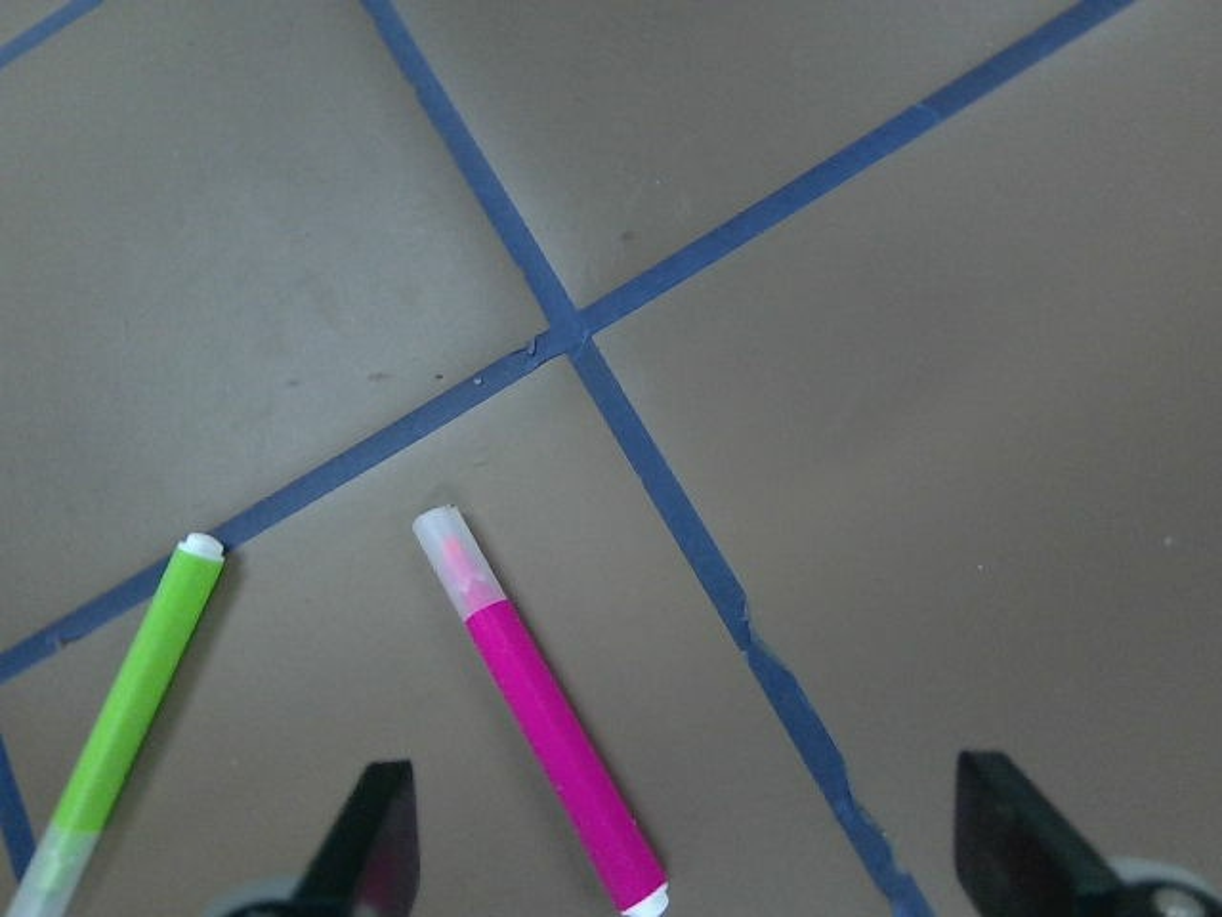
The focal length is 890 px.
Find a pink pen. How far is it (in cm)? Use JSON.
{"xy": [631, 870], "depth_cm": 24.5}
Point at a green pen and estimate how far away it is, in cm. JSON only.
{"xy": [96, 784], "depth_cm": 27.7}
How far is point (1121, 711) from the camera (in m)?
0.241
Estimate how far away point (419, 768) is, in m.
0.273
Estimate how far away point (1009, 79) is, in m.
0.285
